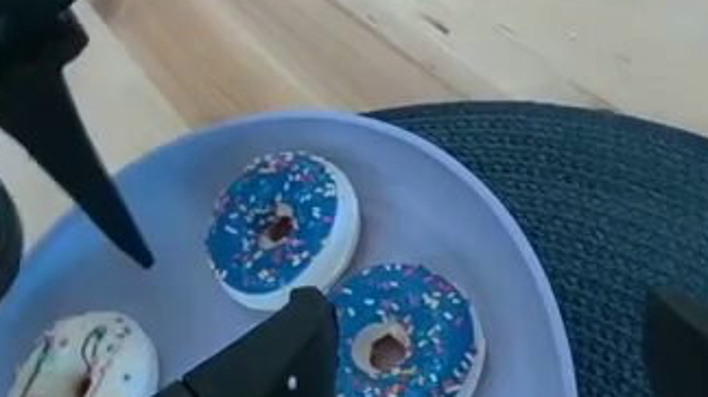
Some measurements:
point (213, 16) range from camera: 31.2 cm
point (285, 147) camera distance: 22.9 cm
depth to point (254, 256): 21.0 cm
